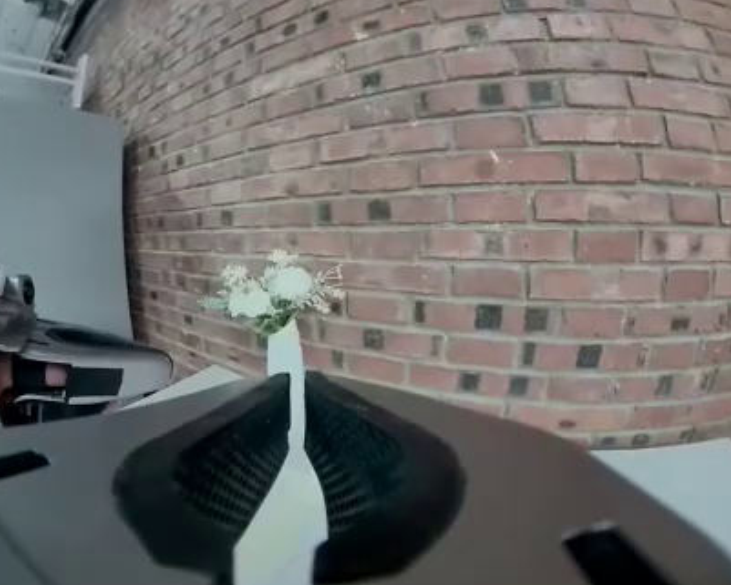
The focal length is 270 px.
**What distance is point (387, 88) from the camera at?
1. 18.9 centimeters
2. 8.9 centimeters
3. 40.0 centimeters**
3

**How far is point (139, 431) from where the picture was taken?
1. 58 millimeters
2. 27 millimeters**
1

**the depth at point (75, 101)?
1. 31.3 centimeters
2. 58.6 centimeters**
2

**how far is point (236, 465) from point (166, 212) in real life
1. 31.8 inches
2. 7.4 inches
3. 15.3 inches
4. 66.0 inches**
1

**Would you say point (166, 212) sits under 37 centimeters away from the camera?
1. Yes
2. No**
2

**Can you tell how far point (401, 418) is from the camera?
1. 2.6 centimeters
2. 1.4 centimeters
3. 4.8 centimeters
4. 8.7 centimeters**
4

